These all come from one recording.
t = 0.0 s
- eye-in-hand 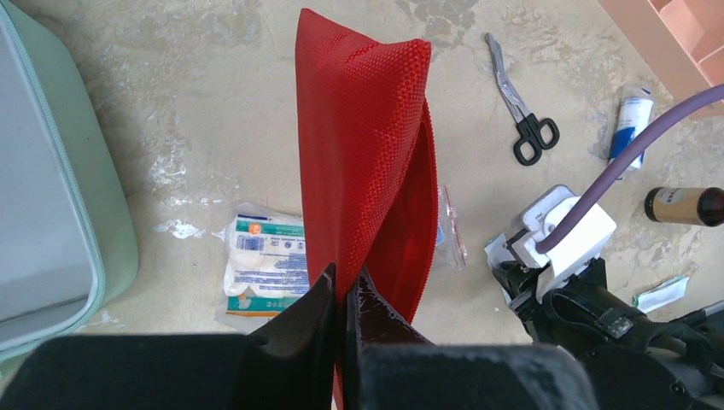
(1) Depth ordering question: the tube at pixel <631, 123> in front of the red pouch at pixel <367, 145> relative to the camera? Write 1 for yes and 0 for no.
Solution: 0
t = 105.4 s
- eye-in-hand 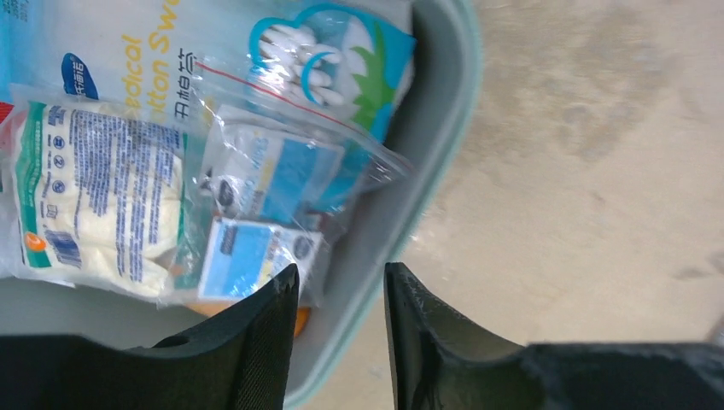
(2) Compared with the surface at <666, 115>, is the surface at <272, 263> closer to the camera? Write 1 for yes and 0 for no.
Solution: 1
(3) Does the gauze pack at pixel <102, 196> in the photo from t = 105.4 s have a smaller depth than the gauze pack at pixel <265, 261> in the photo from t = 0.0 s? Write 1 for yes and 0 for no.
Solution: 1
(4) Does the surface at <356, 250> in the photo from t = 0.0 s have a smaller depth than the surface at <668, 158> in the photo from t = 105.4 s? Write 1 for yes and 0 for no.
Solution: 1
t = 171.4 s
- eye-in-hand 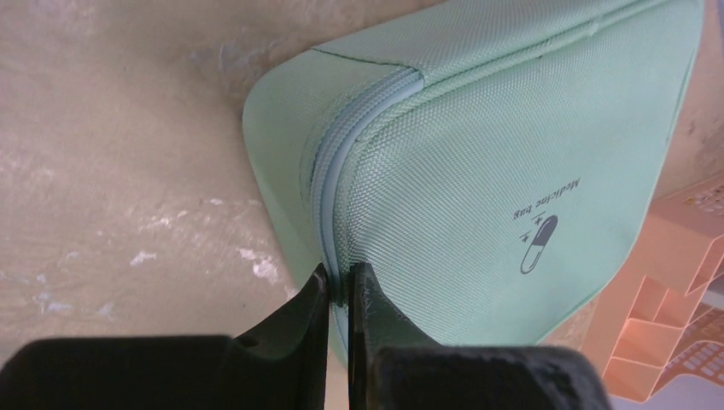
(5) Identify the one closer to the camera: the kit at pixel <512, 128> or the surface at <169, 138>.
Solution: the kit at pixel <512, 128>
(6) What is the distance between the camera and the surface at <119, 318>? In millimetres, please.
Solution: 216 millimetres
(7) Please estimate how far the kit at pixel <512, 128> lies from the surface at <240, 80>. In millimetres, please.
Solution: 140 millimetres
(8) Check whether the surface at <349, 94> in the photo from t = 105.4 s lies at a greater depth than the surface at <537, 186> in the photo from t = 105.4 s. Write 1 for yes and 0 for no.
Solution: 0
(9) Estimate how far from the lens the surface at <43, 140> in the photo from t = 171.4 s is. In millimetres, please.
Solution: 165 millimetres
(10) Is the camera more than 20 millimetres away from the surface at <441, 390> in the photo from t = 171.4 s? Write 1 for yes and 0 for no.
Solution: 1
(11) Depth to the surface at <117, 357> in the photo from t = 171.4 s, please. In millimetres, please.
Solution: 33 millimetres
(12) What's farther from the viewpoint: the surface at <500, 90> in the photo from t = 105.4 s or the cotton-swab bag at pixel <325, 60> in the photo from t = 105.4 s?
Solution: the surface at <500, 90> in the photo from t = 105.4 s
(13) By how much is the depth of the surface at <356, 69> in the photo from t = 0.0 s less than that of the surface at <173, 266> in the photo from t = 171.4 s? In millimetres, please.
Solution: 123 millimetres
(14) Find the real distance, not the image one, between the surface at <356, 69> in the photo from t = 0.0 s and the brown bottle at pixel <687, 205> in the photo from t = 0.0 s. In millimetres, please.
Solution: 490 millimetres
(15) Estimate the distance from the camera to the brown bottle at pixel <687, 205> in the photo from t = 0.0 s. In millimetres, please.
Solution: 416 millimetres
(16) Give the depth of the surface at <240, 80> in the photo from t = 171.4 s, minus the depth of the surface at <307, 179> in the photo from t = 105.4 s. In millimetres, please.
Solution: 32 millimetres
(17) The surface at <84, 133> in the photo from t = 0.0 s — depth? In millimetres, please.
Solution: 251 millimetres
